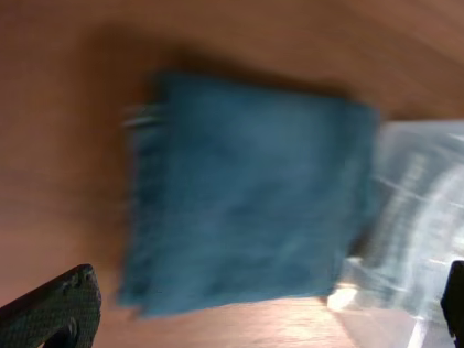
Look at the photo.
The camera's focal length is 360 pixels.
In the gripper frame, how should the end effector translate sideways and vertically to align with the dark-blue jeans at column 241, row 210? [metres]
Left by 0.028 m; down by 0.103 m
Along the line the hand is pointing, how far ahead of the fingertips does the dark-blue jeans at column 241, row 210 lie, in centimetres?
Approx. 18.2 cm
